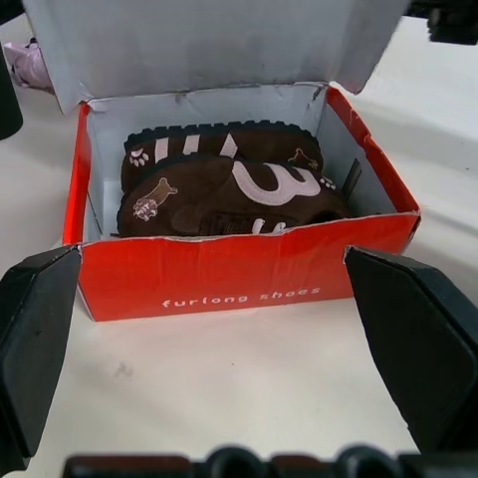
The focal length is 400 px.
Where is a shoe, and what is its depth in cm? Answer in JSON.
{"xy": [198, 194], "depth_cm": 23.0}
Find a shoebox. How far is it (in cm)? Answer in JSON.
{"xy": [138, 65], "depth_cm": 26.9}
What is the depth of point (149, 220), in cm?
23.0
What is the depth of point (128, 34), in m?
0.25
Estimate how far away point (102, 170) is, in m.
0.31
